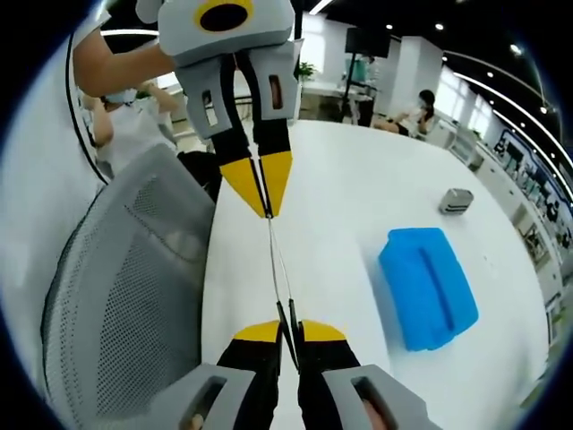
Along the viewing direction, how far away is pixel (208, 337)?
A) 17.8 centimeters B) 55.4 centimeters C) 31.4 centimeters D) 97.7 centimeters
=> A
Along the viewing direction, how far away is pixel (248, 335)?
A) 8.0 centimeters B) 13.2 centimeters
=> A
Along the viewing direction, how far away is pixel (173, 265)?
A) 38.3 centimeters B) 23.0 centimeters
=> B
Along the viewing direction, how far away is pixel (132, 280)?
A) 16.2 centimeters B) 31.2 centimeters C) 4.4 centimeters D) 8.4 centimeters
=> A
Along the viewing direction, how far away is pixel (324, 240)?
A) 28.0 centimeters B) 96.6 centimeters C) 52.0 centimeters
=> A
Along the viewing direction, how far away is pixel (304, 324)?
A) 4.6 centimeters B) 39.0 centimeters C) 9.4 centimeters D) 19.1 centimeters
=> C
